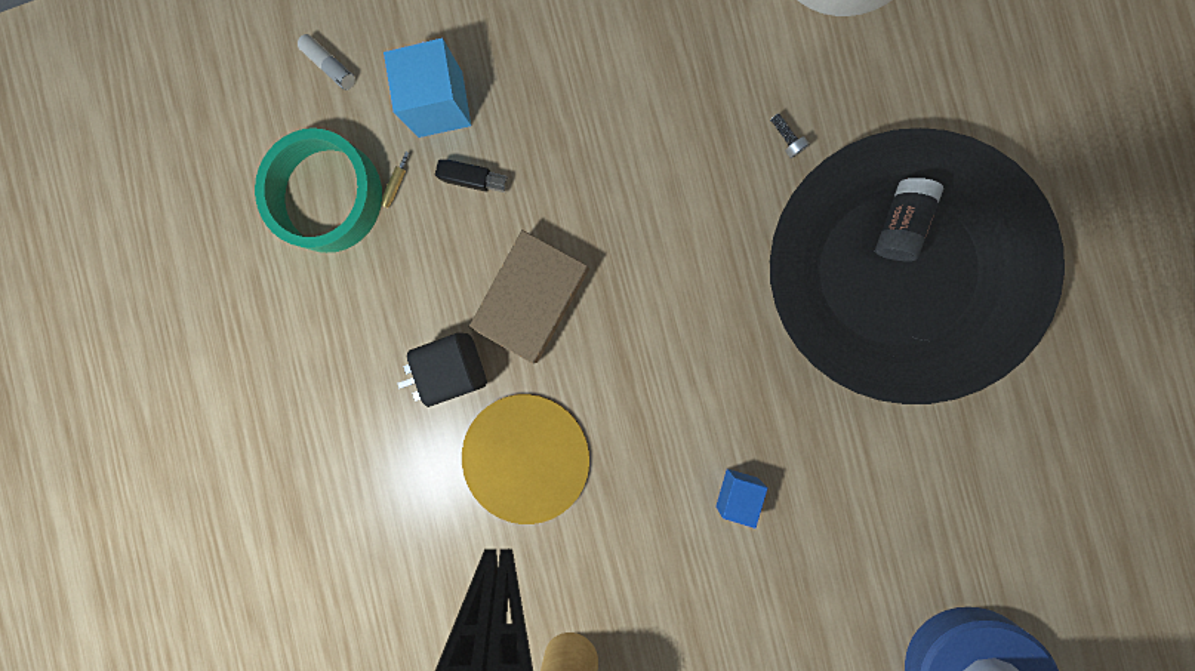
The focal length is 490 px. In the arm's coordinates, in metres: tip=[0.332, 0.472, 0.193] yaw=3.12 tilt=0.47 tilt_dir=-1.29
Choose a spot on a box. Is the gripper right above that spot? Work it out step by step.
Box: pixel (529, 296)
Going straight down, the gripper lands at: (575, 415)
Offset right in the image ≈ -0.032 m
Offset up in the image ≈ 0.090 m
Image right, in the arm's axes = (cos(yaw), sin(yaw)) = (cos(3.12), sin(3.12)) = (-1.000, 0.022)
Image up, in the arm's axes = (-sin(yaw), cos(yaw)) = (-0.022, -1.000)
Move = offset right * image right + offset up * image up = -0.032 * (-1.000, 0.022) + 0.090 * (-0.022, -1.000) = (0.030, -0.091) m
Target = tip + move = (0.332, 0.472) + (0.030, -0.091) = (0.362, 0.381) m
Distance to move = sqrt(0.030^2 + (-0.091)^2) = 0.096 m
Lined up (within 0.02 m)? 0.096 >= 0.02, so no
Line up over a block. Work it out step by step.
Block: pixel (741, 498)
Going straight down, the gripper lands at: (575, 415)
Offset right in the image ≈ 0.118 m
Offset up in the image ≈ -0.051 m
Image right, in the arm's axes = (cos(yaw), sin(yaw)) = (cos(3.12), sin(3.12)) = (-1.000, 0.022)
Image up, in the arm's axes = (-sin(yaw), cos(yaw)) = (-0.022, -1.000)
Move = offset right * image right + offset up * image up = 0.118 * (-1.000, 0.022) + (-0.051) * (-0.022, -1.000) = (-0.117, 0.054) m
Target = tip + move = (0.332, 0.472) + (-0.117, 0.054) = (0.215, 0.526) m
Distance to move = sqrt((-0.117)^2 + 0.054^2) = 0.129 m
Lined up before moving (within 0.02 m)? 0.129 >= 0.02, so no
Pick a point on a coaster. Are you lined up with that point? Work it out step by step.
Coaster: pixel (524, 459)
Going straight down, the gripper lands at: (575, 415)
Offset right in the image ≈ -0.039 m
Offset up in the image ≈ -0.034 m
Image right, in the arm's axes = (cos(yaw), sin(yaw)) = (cos(3.12), sin(3.12)) = (-1.000, 0.022)
Image up, in the arm's axes = (-sin(yaw), cos(yaw)) = (-0.022, -1.000)
Move = offset right * image right + offset up * image up = -0.039 * (-1.000, 0.022) + (-0.034) * (-0.022, -1.000) = (0.040, 0.033) m
Target = tip + move = (0.332, 0.472) + (0.040, 0.033) = (0.372, 0.505) m
Distance to move = sqrt(0.040^2 + 0.033^2) = 0.052 m
Lined up (within 0.02 m)? 0.052 >= 0.02, so no
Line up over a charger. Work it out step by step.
Charger: pixel (444, 369)
Going straight down, the gripper lands at: (575, 415)
Offset right in the image ≈ -0.090 m
Offset up in the image ≈ 0.038 m
Image right, in the arm's axes = (cos(yaw), sin(yaw)) = (cos(3.12), sin(3.12)) = (-1.000, 0.022)
Image up, in the arm's axes = (-sin(yaw), cos(yaw)) = (-0.022, -1.000)
Move = offset right * image right + offset up * image up = -0.090 * (-1.000, 0.022) + 0.038 * (-0.022, -1.000) = (0.089, -0.040) m
Target = tip + move = (0.332, 0.472) + (0.089, -0.040) = (0.421, 0.432) m
Distance to move = sqrt(0.089^2 + (-0.040)^2) = 0.098 m
Lined up before moving (within 0.02 m)? 0.098 >= 0.02, so no
